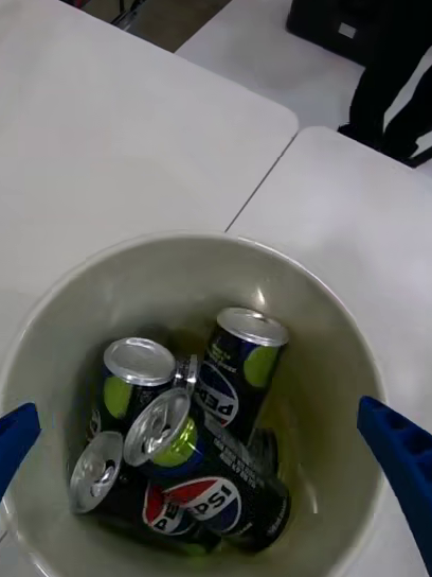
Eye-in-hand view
### Give the depth of the green bin at [24, 379] relative to the camera. Report lengths in cm. Format: JSON
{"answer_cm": 22.4}

### Give me the range from the camera to the point at [70, 14]. Report lengths in cm. Format: JSON
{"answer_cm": 70.9}

### Give me the depth of the point at [321, 75]. Report lengths in cm. Format: JSON
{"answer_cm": 189.5}

### Compare the depth of the point at [16, 351] and the point at [131, 264]; which is closer to the camera? Format: JSON
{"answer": "point at [16, 351]"}

### How far away does the point at [319, 191] sit from the point where this was shot (cm)? Format: JSON
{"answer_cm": 58.0}

### If you measured from the camera, how much farther would the point at [14, 260] be than the point at [125, 456] (cm)? Format: JSON
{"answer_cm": 24.6}

